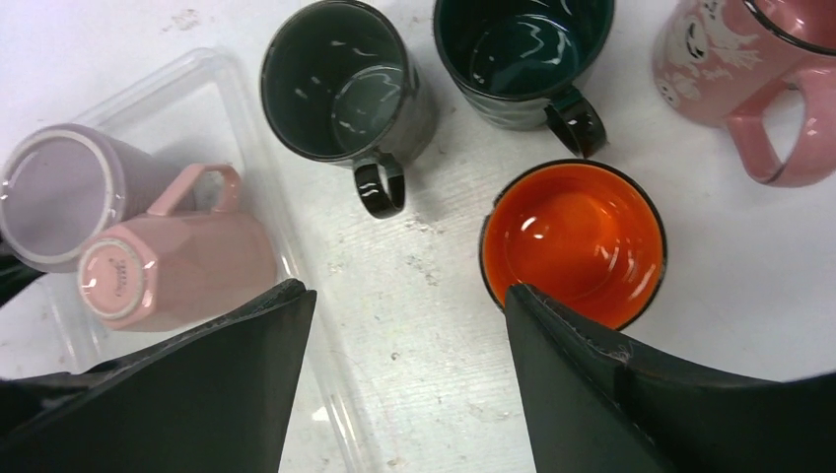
> Turn this picture upside down. Is the pink mug seen at (173, 268) then on the right or left of the black mug seen at (346, 96)?
[1] right [2] left
1
> Shifting the gripper to the camera's right: is that moving closer to the pink mug seen at (173, 268)?
[1] no [2] yes
1
> Which of the pink mug seen at (173, 268) or the black mug seen at (346, 96) sits with a smaller gap to the image's upper border?
[1] the pink mug [2] the black mug
2
